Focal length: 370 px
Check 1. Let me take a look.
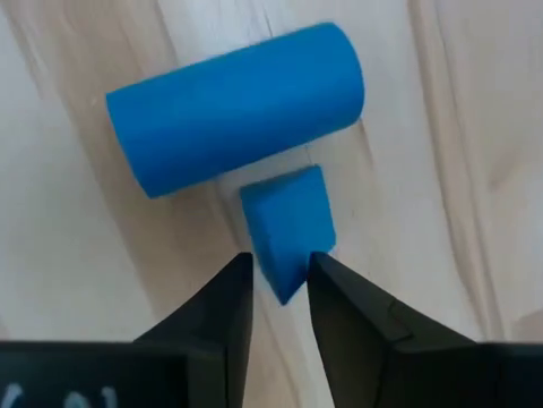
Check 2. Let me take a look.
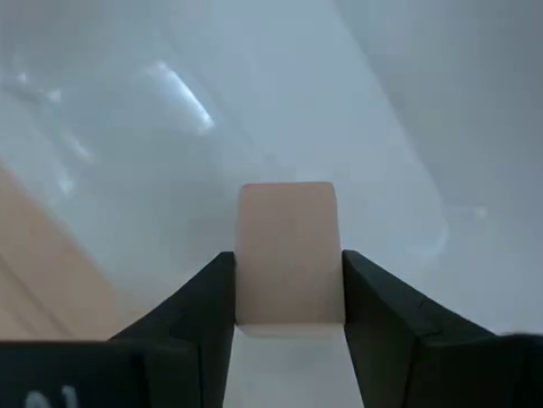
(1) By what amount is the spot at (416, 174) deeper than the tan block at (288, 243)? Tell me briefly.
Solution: The spot at (416, 174) is farther by 79 millimeters.
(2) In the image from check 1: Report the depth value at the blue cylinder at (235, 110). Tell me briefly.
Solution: 86 millimeters or so.
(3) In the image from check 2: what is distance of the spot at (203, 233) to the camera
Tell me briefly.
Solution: Around 152 millimeters.
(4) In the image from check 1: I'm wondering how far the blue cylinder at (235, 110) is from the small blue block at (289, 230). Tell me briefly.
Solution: It's about 39 millimeters.
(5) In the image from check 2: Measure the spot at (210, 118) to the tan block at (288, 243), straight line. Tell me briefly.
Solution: I'd say 73 millimeters.
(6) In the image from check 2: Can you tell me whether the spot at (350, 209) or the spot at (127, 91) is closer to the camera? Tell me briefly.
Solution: It's the spot at (127, 91).
